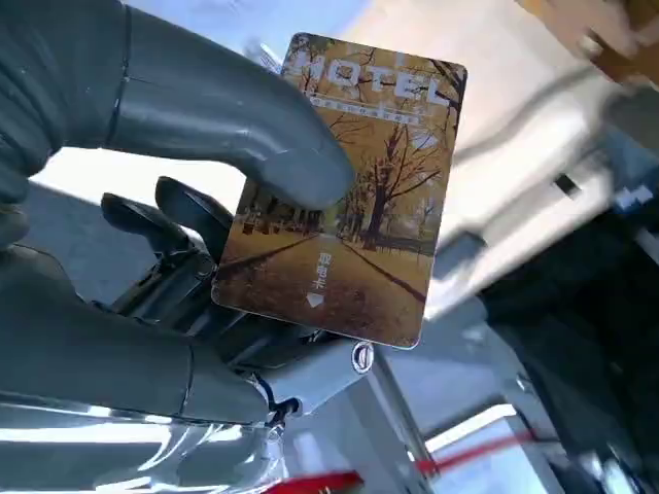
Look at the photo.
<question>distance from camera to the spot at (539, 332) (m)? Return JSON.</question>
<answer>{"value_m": 0.809}</answer>
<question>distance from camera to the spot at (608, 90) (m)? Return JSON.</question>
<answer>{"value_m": 0.401}</answer>
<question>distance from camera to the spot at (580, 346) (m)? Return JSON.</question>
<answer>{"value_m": 0.778}</answer>
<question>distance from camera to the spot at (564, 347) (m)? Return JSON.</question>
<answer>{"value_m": 0.786}</answer>
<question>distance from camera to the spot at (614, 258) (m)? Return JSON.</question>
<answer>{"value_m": 0.763}</answer>
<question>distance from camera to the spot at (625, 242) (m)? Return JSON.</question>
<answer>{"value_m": 0.754}</answer>
